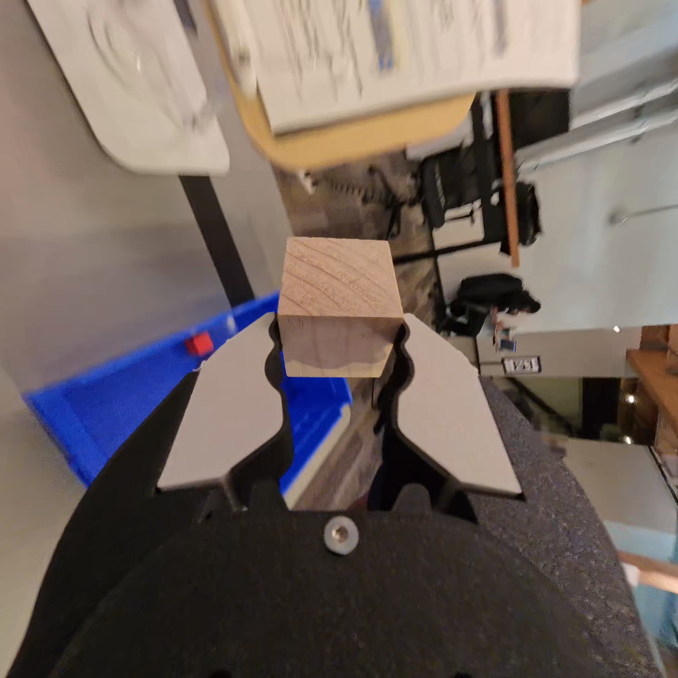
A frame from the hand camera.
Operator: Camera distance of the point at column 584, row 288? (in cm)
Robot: 363.6cm
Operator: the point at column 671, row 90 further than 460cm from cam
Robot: no
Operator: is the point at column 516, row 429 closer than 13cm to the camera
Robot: yes
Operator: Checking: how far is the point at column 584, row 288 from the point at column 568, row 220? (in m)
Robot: 0.888m
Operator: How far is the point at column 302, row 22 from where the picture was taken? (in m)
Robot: 0.233m
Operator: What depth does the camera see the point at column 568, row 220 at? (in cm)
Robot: 342.3cm
